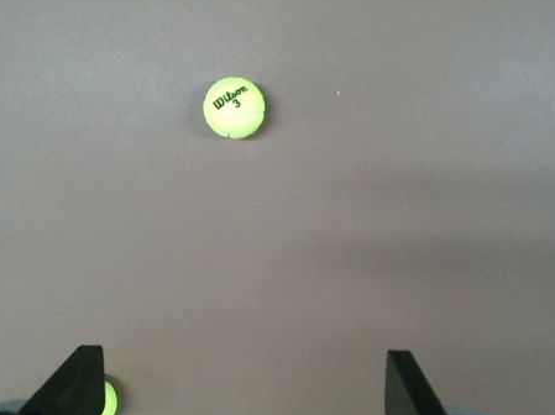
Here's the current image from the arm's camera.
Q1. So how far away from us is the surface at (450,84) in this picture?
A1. 56.2 cm

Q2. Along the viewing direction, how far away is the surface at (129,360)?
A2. 63.8 cm

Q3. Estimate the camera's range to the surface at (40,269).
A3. 61.9 cm

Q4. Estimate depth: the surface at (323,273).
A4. 60.8 cm

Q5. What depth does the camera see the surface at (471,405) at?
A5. 63.5 cm

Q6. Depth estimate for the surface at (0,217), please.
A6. 60.8 cm

